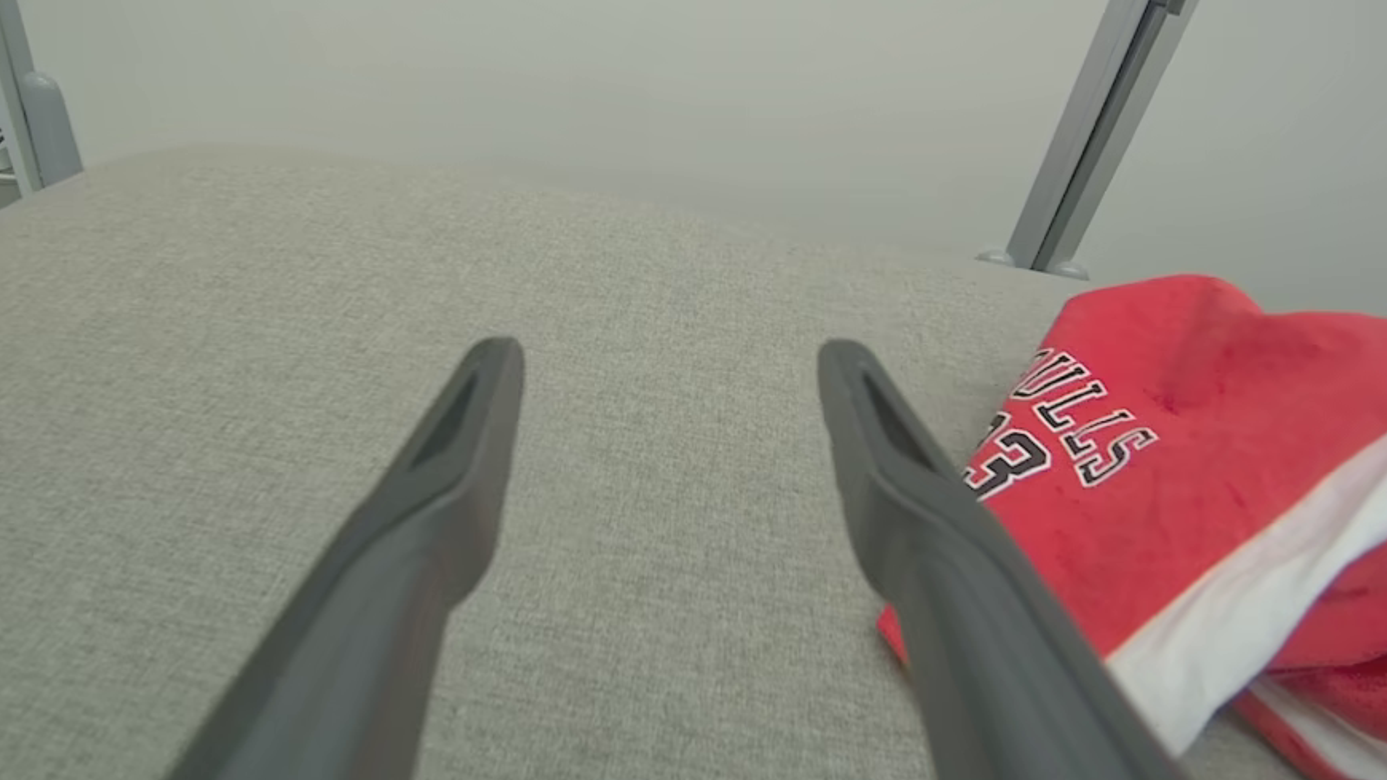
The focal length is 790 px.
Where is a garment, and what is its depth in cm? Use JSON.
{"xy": [1324, 520], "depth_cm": 17.8}
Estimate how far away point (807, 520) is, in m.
0.242
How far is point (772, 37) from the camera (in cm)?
65.1
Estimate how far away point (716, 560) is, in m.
0.226
